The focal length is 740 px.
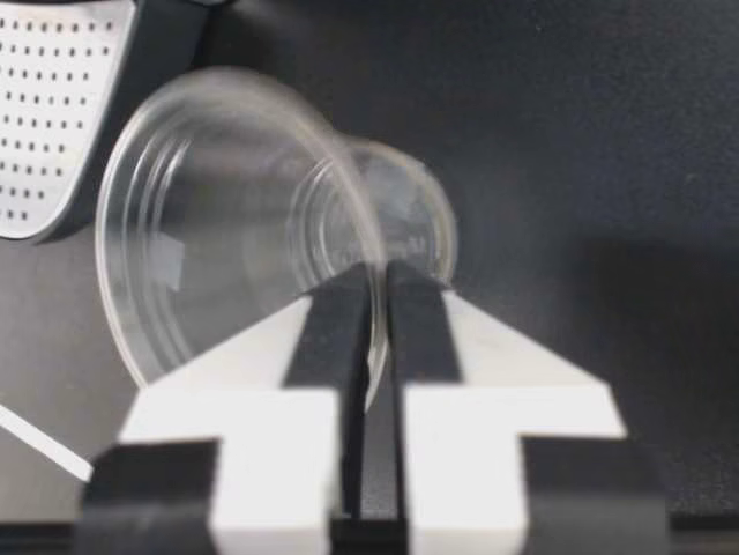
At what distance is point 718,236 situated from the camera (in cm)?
18.2

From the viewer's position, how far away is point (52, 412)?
1.095 feet

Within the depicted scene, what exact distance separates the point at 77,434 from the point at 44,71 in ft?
0.507

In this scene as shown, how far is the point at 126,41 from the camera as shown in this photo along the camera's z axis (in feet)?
0.811

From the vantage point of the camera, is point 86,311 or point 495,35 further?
point 86,311

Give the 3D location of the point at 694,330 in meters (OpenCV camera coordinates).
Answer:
(0.083, 0.011, 0.186)

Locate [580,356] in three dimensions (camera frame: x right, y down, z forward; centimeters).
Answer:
(5.9, 1.9, 20.3)

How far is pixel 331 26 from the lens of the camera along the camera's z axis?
0.239m

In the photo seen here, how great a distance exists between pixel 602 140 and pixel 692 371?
6.4 centimetres

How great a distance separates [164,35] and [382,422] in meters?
0.153

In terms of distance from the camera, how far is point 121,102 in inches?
10.14

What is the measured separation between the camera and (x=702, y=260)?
184mm

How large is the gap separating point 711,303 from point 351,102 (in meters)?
0.123

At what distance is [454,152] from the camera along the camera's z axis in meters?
0.219

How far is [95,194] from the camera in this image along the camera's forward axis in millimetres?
279

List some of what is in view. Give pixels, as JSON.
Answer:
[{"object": "cup wall", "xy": [232, 232]}]

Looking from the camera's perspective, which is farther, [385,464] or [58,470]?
[58,470]
